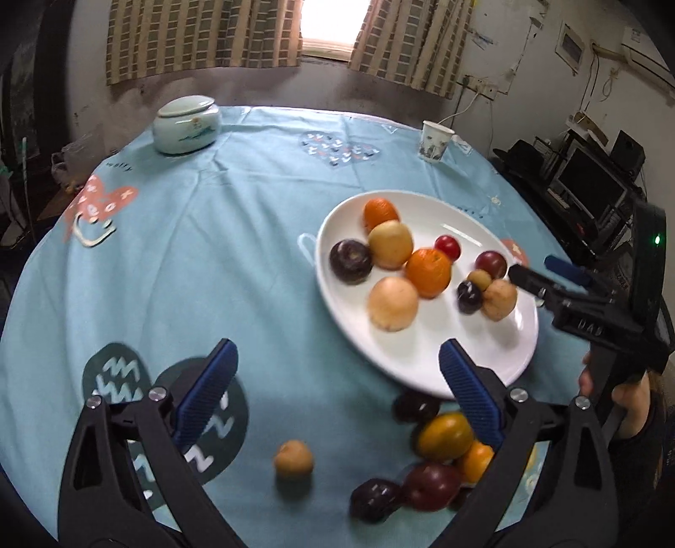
(1) In three-dimensional space, how far apart are the point at x=473, y=250 and the point at x=437, y=141 in centimetres? Roughly is fine. Digits only.
Solution: 29
(2) Nearer to camera: the point at x=148, y=296, or the point at x=437, y=141?
Solution: point at x=148, y=296
(3) Can you estimate how far the point at x=467, y=321 is from the point at x=507, y=368 in centimetres? Roughly is fine. Digits only.
Solution: 7
(4) How far apart, point to point, are the point at x=448, y=263 and the point at x=148, y=296 in centimetres? Roughly is fine. Digits only.
Solution: 28
